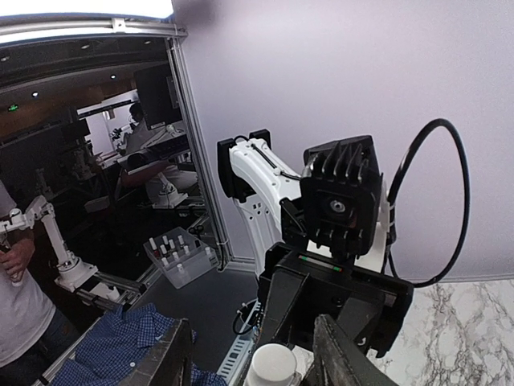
What left-right shift would put the TCP in line with the white cap at pixel x=274, y=362?
Answer:
About 0.7 cm right.
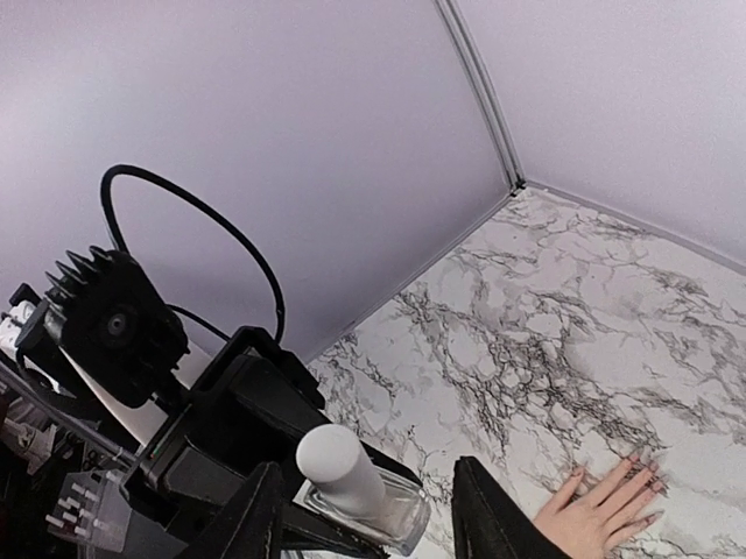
What left-right shift would put the TCP in line with the smooth white cylindrical cap at pixel x=332, y=459?
Answer:
About 0.8 cm left.
